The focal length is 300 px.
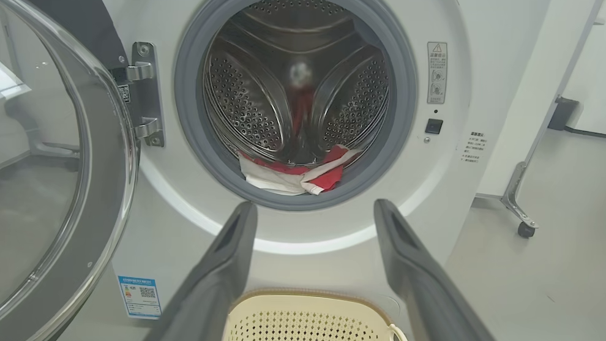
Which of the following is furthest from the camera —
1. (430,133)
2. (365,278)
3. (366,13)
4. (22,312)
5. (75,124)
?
(365,278)

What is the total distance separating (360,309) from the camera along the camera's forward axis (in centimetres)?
53.0

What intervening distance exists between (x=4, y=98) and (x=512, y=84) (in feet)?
1.742

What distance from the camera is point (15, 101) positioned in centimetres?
23.3

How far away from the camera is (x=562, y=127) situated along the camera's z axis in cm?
266.9

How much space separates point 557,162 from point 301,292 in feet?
7.262

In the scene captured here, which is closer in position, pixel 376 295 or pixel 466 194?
pixel 466 194

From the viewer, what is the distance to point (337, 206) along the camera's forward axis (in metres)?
0.484

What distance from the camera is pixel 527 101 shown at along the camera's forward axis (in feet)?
3.246

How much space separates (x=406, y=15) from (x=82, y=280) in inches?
17.12

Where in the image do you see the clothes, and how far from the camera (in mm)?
[294,173], 518 mm

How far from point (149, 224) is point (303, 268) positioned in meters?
0.262

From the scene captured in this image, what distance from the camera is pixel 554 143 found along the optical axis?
234.7cm

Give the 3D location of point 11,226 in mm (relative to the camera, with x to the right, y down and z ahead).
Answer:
(-241, 46, 242)

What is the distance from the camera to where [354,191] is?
1.540 feet

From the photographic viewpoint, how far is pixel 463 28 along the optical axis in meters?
0.359

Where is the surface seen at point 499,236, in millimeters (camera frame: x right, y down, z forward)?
(711, 238, 1047)

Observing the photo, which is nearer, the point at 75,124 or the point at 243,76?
the point at 75,124
